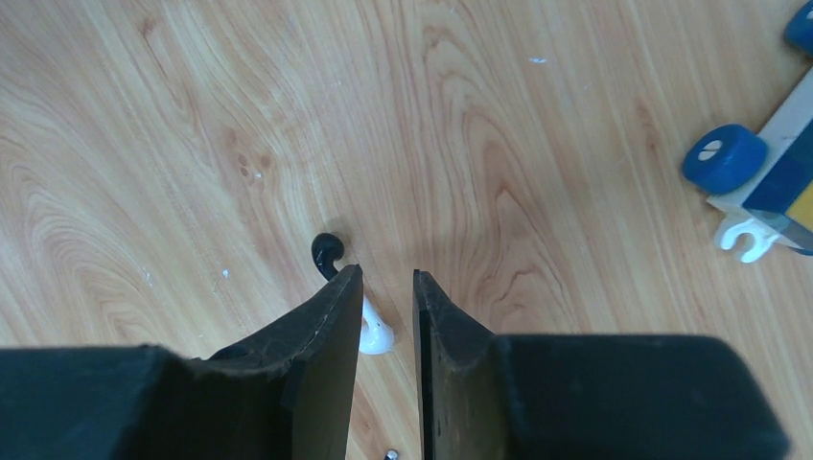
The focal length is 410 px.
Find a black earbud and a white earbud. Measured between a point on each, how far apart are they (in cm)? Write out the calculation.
Black earbud: at (326, 256), depth ~ 19.0 cm
White earbud: at (376, 335), depth ~ 19.0 cm
Gap in the image plane ~ 4.3 cm
Depth gap = 19.0 - 19.0 = 0.0 cm
Total distance = sqrt(gap in the image plane**2 + depth gap**2) = sqrt(4.3**2 + 0.0**2) = 4.3 cm
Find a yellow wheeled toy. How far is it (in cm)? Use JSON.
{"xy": [758, 181], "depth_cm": 15.4}
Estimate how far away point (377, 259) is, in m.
0.196
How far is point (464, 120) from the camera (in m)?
0.183
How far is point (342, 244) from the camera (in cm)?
19.4
